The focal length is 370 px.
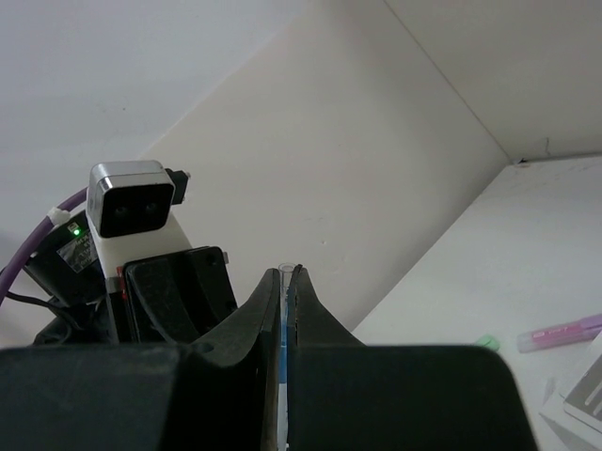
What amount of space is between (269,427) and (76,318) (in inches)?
11.35

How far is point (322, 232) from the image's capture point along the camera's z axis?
2.606 ft

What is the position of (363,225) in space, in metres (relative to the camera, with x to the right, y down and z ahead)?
(0.132, -0.005, 0.813)

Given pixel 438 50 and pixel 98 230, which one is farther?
pixel 438 50

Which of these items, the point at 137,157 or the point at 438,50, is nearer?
the point at 137,157

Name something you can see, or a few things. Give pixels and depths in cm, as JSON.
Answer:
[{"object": "pink highlighter", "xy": [564, 334], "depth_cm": 43.4}]

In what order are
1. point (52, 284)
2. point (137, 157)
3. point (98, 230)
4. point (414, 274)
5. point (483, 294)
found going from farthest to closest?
point (414, 274) > point (137, 157) > point (483, 294) > point (52, 284) > point (98, 230)

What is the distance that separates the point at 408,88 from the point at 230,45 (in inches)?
15.32

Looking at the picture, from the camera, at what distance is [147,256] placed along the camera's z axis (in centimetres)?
22.9

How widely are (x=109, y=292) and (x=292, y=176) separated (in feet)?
1.928

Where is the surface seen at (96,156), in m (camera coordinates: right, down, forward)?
(-0.390, -0.136, 0.697)

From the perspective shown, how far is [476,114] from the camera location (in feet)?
2.782

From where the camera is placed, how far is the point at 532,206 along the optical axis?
669 millimetres

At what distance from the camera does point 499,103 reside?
0.774m

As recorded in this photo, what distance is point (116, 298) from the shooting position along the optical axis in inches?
8.49

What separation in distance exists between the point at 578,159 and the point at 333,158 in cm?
45.8

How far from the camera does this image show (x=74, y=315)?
29.4 centimetres

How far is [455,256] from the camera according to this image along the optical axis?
28.38 inches
